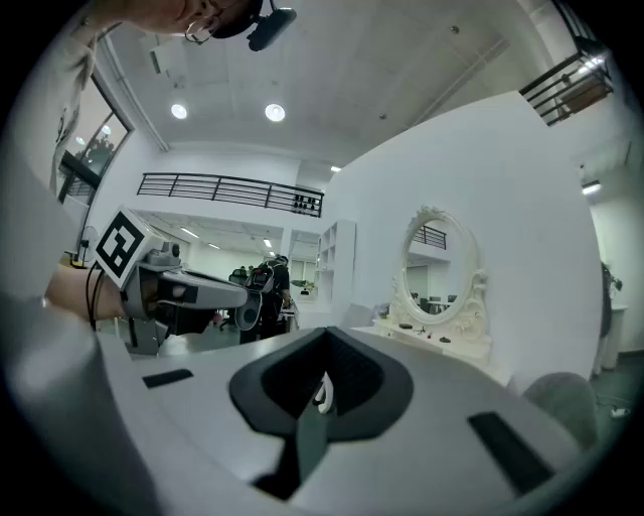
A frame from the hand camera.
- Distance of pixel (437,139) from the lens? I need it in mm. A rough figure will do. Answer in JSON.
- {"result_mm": 721}
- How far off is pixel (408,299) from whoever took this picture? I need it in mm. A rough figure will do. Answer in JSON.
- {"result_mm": 905}
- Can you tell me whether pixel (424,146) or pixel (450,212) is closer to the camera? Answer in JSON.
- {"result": "pixel (450,212)"}
